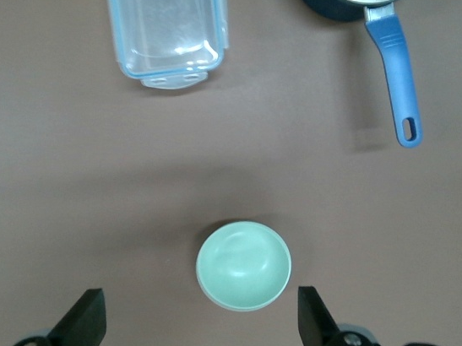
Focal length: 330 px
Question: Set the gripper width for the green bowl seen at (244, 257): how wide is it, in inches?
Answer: roughly 5.7 inches

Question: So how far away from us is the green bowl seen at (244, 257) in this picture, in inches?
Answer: roughly 20.2 inches

